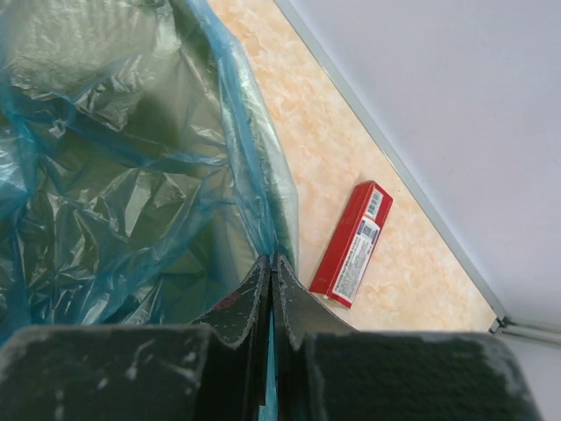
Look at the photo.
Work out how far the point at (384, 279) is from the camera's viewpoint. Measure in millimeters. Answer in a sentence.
The depth of the point at (384, 279) is 552 millimeters.
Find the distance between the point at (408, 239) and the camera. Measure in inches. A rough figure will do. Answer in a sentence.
Along the camera's viewing axis, the point at (408, 239) is 23 inches out.
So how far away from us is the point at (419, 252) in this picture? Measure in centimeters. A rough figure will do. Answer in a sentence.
Along the camera's viewing axis, the point at (419, 252) is 59 centimeters out.
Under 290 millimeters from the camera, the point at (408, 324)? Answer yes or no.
No.
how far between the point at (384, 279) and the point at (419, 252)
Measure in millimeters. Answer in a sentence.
distance from the point at (384, 279) to the point at (419, 252) is roughly 89 millimeters
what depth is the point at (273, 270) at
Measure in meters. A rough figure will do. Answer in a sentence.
The distance between the lens and the point at (273, 270) is 0.12 meters.
